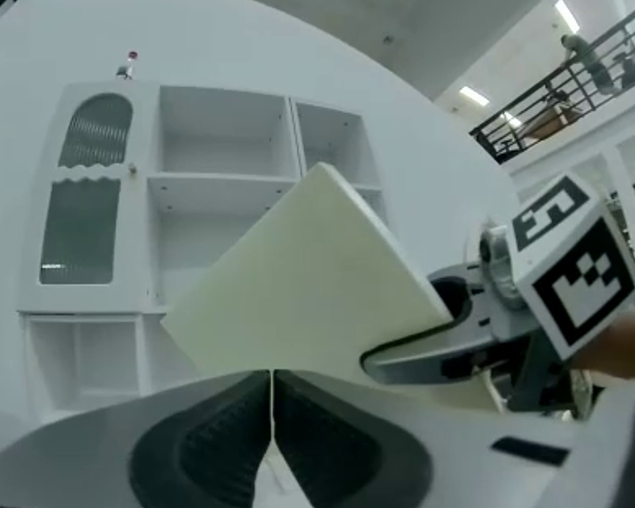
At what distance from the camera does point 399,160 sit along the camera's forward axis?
1241mm

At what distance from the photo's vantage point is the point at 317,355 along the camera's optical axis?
195 millimetres

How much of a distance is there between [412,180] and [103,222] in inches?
51.55

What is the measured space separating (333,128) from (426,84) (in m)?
4.93

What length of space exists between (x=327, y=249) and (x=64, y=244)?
574 millimetres

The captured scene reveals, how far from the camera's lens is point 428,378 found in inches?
6.08

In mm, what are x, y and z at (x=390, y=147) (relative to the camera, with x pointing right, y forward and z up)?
(399, 1242, 550)

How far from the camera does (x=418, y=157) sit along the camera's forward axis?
52.31 inches

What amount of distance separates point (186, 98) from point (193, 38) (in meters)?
0.73

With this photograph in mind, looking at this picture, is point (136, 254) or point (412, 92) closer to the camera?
point (136, 254)

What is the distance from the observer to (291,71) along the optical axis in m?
1.09

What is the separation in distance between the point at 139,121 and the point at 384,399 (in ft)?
2.39

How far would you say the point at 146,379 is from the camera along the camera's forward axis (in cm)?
39.4

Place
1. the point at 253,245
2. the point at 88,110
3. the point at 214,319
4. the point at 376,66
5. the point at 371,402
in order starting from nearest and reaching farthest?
1. the point at 371,402
2. the point at 253,245
3. the point at 214,319
4. the point at 88,110
5. the point at 376,66

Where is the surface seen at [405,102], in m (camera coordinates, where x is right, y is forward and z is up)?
(0.605, 1.448, 0.968)

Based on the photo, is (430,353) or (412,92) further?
(412,92)

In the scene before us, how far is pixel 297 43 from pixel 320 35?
0.872 ft

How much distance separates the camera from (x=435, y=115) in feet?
5.15

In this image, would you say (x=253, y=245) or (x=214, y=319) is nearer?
(x=253, y=245)

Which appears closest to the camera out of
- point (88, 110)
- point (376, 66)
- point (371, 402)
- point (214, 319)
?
point (371, 402)

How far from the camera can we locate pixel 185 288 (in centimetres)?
67.8

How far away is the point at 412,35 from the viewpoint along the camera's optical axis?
12.475ft

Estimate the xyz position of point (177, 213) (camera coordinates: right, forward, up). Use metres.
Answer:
(-0.450, 0.704, 0.133)
